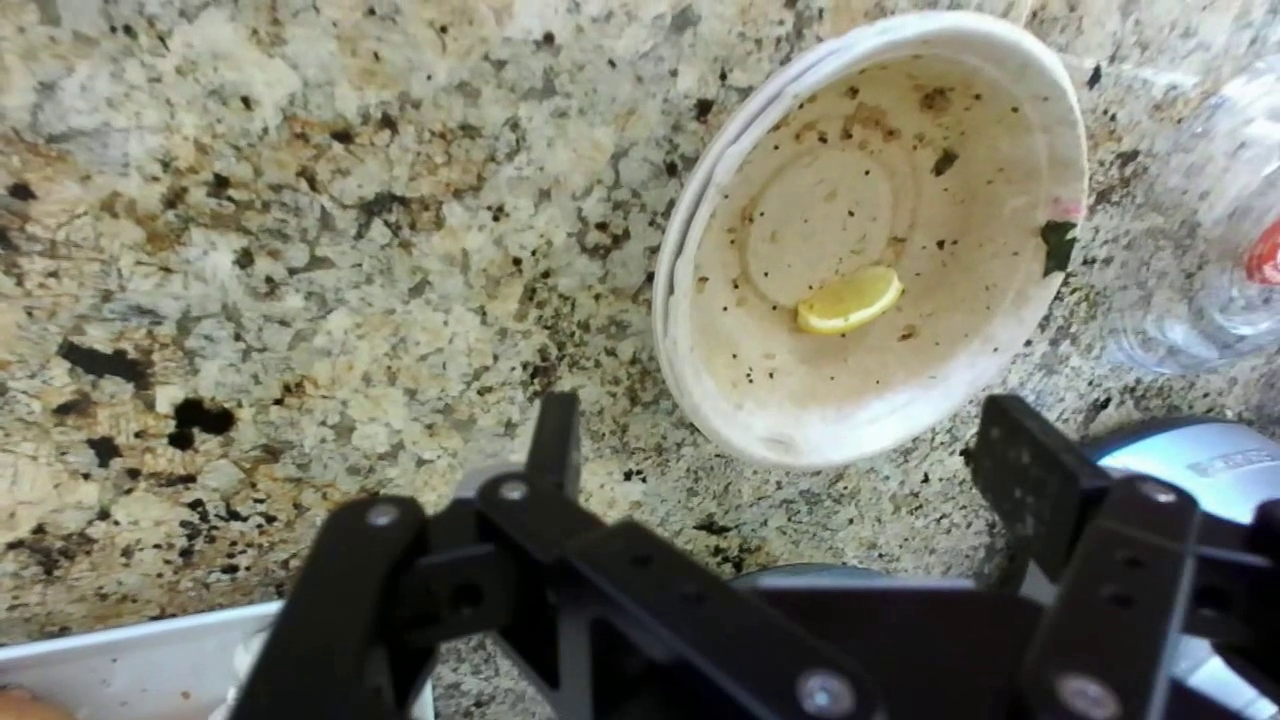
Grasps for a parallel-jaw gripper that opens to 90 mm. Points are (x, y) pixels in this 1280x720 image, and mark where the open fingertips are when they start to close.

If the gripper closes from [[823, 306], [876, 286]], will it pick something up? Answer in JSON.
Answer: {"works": false, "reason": "too_narrow"}

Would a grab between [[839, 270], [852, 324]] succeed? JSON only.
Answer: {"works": true}

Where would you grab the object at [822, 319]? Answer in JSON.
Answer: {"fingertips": [[836, 258], [854, 335]]}

